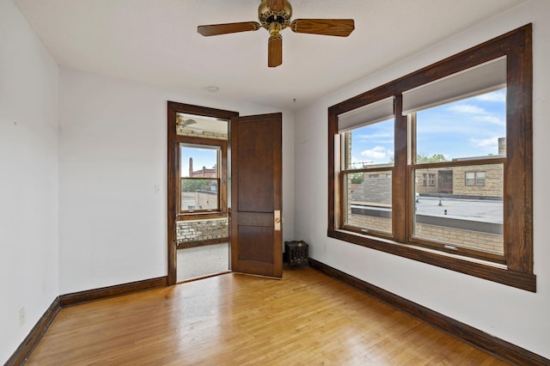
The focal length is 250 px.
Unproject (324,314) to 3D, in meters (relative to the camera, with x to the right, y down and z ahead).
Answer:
(0.52, 1.37, 2.62)

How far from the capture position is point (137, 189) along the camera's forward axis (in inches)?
127

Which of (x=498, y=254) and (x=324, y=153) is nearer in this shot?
(x=498, y=254)

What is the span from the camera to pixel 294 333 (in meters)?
2.27

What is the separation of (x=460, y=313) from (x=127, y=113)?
4171mm

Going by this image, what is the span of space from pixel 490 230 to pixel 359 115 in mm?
1902

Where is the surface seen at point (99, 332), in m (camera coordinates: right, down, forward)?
(-1.62, 1.38, 2.30)

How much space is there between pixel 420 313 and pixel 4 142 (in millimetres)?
3764

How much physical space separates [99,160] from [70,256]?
1136mm

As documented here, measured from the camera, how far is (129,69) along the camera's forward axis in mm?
2857

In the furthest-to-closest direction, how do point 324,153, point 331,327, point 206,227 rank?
point 206,227, point 324,153, point 331,327

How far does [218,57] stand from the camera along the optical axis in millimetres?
2594

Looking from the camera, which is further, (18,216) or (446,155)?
(446,155)

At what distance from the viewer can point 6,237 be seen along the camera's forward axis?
1.76 meters

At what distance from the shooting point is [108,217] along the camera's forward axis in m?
3.04

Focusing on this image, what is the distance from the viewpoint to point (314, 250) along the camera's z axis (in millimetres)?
4055

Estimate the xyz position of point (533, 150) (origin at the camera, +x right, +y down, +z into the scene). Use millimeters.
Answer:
(1903, -237, 1845)

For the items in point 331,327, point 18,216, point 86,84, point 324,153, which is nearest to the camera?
point 18,216

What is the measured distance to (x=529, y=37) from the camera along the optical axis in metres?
1.86

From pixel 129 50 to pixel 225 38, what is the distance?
1011 mm

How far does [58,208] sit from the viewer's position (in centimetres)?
278

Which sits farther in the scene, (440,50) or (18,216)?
(440,50)

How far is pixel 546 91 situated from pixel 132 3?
3050mm
